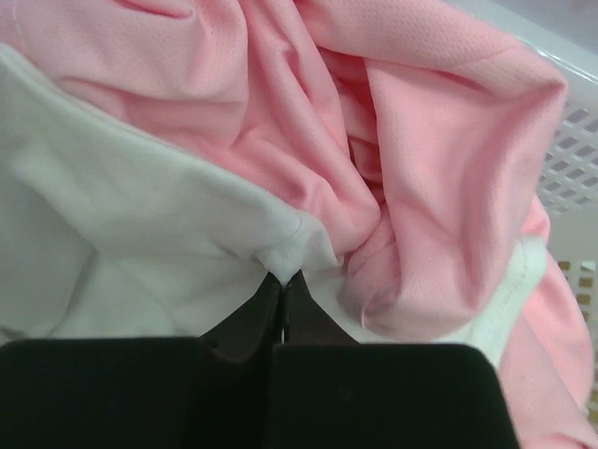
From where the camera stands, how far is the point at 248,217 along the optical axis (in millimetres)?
117

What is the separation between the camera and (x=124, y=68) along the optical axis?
9.8 cm

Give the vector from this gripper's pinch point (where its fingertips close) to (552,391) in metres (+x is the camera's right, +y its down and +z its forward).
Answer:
(0.116, 0.052, 0.008)

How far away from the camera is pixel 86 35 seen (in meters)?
0.10

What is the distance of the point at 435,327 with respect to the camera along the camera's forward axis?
0.412 ft

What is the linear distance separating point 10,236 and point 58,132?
53 millimetres

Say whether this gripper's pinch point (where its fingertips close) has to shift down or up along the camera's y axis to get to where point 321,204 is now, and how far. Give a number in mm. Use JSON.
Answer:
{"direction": "up", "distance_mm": 27}

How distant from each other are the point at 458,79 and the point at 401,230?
51 millimetres

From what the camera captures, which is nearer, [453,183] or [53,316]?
[453,183]

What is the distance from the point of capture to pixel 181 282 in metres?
0.14

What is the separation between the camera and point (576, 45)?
143mm

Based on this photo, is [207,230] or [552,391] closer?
[207,230]

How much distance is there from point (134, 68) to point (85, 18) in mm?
17

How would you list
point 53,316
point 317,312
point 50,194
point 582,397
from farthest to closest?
1. point 582,397
2. point 53,316
3. point 50,194
4. point 317,312

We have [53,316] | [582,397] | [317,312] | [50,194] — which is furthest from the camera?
[582,397]

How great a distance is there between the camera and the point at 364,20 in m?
0.11

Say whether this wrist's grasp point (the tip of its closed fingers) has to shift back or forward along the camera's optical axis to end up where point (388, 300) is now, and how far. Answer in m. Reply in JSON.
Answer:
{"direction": "back", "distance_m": 0.024}

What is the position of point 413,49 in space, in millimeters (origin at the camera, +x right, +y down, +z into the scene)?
(33, -53, 107)

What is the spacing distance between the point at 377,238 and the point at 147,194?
3.17 inches

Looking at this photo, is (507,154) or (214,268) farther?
(214,268)

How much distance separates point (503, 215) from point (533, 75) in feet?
0.14

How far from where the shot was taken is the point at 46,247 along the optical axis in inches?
5.37

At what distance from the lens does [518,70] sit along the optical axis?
4.21 inches

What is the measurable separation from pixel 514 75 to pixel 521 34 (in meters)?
0.05

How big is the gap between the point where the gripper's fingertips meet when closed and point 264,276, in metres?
0.02

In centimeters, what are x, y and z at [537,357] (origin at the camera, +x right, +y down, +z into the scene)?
(10.6, 5.7, 16.2)

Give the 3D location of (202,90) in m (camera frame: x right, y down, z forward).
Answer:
(-0.028, -0.039, 0.103)
